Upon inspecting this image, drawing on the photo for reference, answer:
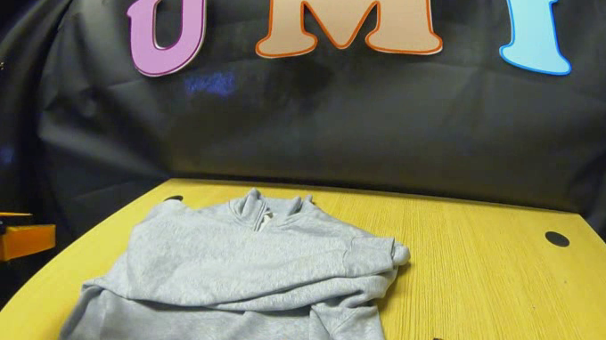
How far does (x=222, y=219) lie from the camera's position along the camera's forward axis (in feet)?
1.63

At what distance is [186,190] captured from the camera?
72.8 centimetres

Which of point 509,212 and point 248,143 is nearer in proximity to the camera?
point 509,212

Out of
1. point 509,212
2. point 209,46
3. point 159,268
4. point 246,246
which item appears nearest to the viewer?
point 159,268

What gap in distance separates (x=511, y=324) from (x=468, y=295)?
0.245 ft

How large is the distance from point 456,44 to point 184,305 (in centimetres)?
65.1

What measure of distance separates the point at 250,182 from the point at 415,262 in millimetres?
488

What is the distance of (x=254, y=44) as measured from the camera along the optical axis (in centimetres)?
55.2

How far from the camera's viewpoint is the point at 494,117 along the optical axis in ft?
1.52

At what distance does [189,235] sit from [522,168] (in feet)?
2.10

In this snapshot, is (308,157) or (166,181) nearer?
(308,157)

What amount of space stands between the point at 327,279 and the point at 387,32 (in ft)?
1.64

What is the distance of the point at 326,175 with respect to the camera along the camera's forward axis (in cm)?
63.1

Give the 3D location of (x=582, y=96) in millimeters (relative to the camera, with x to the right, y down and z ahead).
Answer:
(556, -230, 366)

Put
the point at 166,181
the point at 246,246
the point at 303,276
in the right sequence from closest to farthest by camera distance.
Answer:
1. the point at 303,276
2. the point at 246,246
3. the point at 166,181

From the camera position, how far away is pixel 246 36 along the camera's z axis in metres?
0.55

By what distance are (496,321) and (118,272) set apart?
531mm

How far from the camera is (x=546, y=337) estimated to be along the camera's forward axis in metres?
0.18

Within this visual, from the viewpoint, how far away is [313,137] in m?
0.60

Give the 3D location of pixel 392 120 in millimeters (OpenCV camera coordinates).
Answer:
(171, -116, 539)

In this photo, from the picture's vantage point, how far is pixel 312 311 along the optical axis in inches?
10.53

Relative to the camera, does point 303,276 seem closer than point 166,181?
Yes

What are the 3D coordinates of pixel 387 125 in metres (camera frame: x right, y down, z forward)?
(0.162, -0.106, 0.546)
